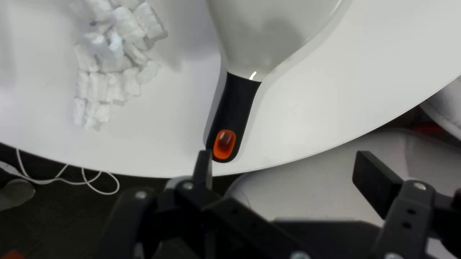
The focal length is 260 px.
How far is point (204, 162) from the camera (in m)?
0.138
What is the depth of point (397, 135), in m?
0.681
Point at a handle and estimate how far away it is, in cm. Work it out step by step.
Location: (240, 88)
Opposite edges: (218, 161), (244, 78)
Size in the image = √((244 − 218)² + (161 − 78)²) = 87 px
Actual size ≈ 9.4 cm
Depth = focal length × actual size / size in the image = 260 × 9.4 / 87 = 28.1 cm
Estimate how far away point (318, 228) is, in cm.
9.2
